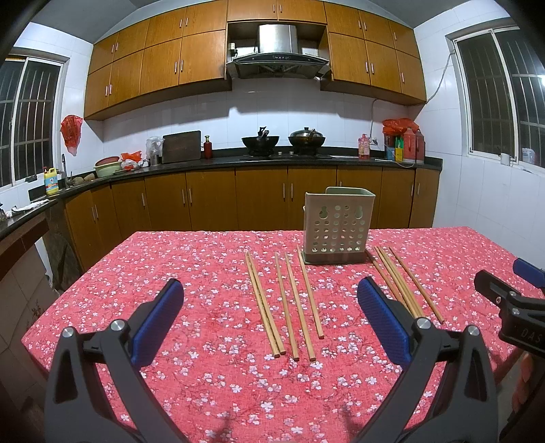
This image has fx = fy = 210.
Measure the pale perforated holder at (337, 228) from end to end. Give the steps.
Physical size ≈ 15.9 cm
Edge pixels: (336, 263), (340, 186)
Size in the image = √((340 − 336)² + (263 − 186)²) = 77 px
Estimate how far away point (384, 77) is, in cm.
142.0
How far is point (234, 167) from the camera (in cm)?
146.4
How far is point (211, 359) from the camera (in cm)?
20.2
